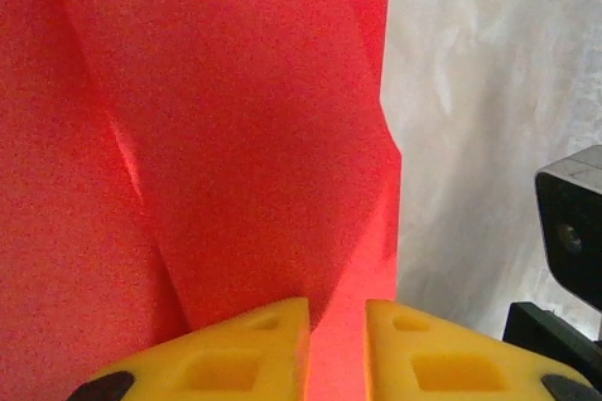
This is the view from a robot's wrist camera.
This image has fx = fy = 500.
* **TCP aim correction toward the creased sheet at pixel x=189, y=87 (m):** left by 0.021, up by 0.048
